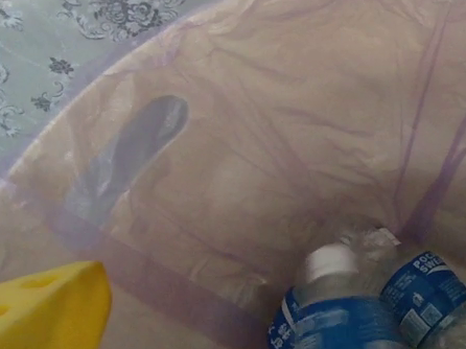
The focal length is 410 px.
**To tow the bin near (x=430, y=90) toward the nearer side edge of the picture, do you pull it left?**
No.

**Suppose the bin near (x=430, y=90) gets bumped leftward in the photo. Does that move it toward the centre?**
Yes.

